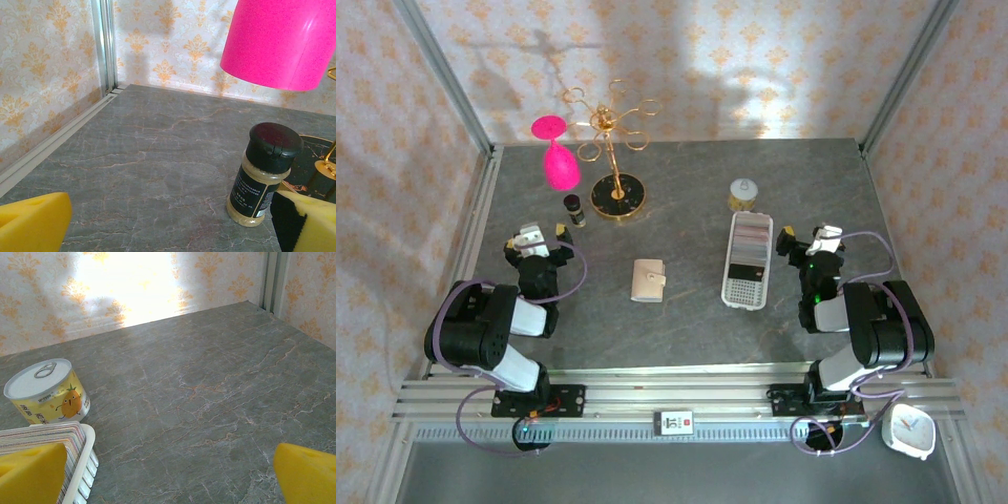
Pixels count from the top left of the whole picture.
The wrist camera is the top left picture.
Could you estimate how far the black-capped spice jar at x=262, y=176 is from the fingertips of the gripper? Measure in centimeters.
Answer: Approx. 11.3 cm.
